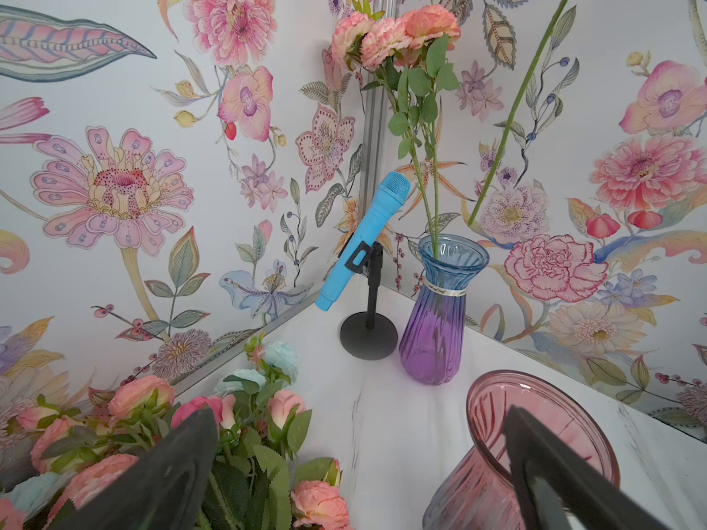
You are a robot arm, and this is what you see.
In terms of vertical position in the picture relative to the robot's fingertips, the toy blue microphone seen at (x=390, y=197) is further up.
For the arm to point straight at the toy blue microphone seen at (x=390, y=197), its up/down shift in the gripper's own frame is 1.4 inches down.
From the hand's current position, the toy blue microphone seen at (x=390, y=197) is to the right.
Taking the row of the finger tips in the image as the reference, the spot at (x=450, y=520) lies below it.
